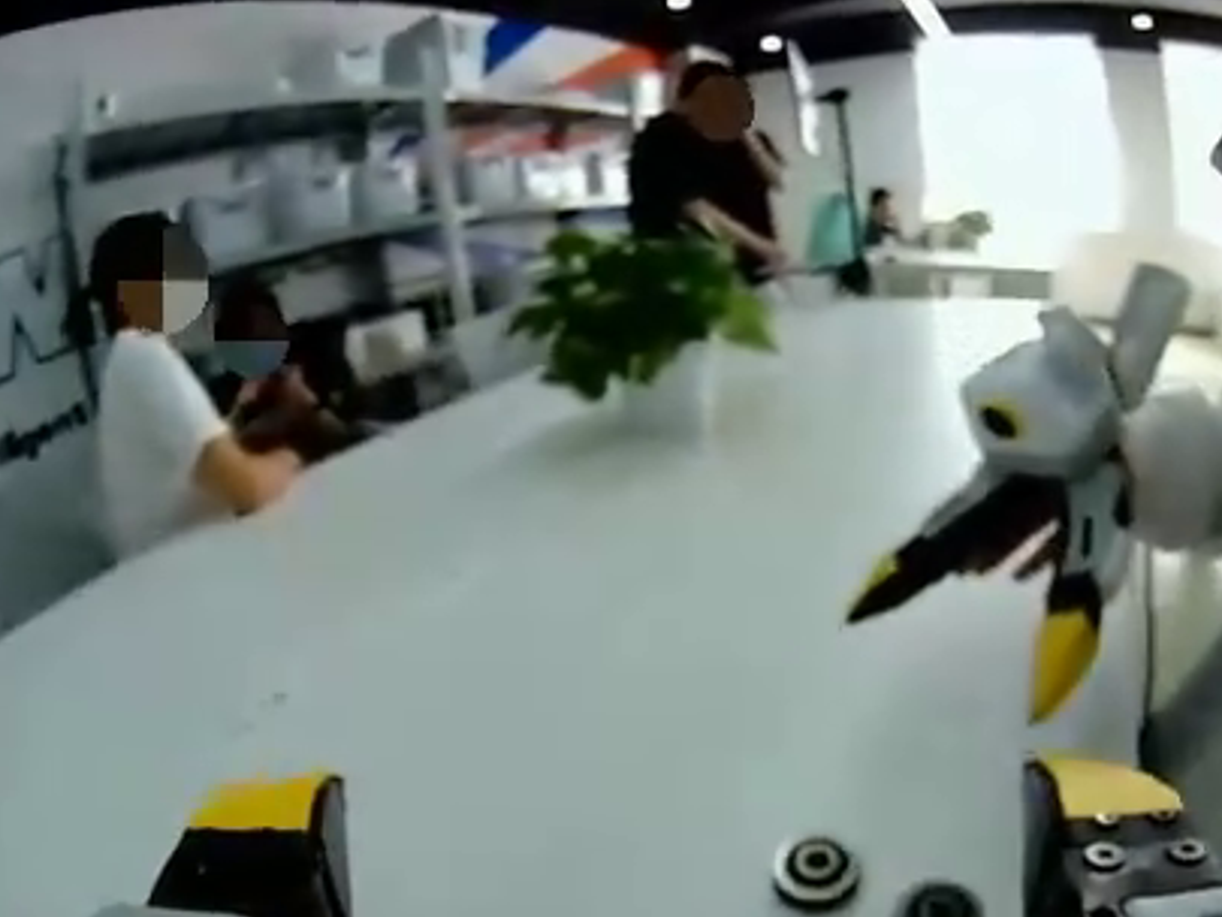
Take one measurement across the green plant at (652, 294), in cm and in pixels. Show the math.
Real size ≈ 30.4 cm
Endpoints: (515, 334), (733, 272)
Size in the image = √((733 − 515)² + (334 − 272)²) = 227 px
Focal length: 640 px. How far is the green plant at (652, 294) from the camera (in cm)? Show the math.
Depth = focal length × real size ÷ size in the image = 640 × 30.4 ÷ 227 = 85.7 cm
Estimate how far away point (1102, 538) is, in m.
0.252
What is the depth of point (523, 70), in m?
3.007
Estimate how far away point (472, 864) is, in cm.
29.1
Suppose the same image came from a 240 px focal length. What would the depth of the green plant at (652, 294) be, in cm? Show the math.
Depth = focal length × real size ÷ size in the image = 240 × 30.4 ÷ 227 = 32.1 cm
